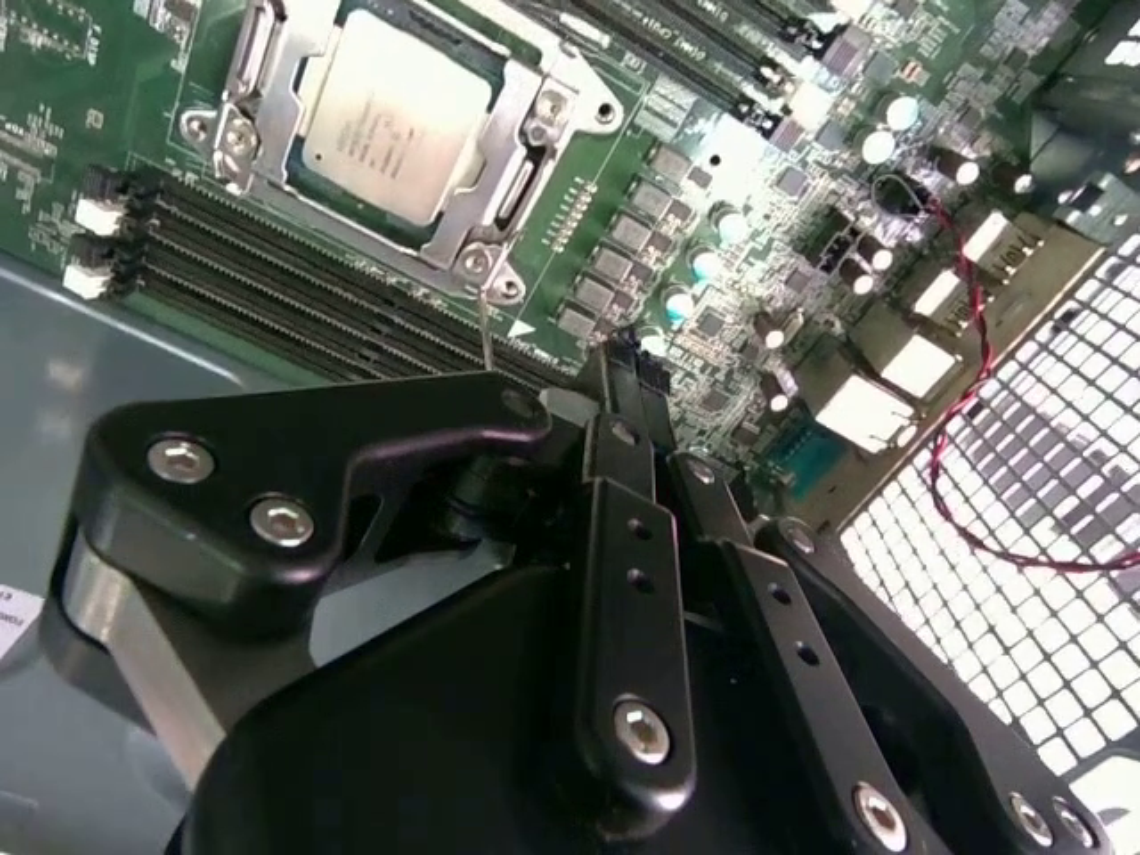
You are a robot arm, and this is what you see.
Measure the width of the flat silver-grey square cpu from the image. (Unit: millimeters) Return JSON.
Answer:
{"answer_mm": 39}
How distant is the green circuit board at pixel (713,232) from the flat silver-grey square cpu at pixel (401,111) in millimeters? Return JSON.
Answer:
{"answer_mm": 90}
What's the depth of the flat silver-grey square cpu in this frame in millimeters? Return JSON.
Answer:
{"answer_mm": 179}
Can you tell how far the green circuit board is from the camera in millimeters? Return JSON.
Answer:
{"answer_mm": 200}
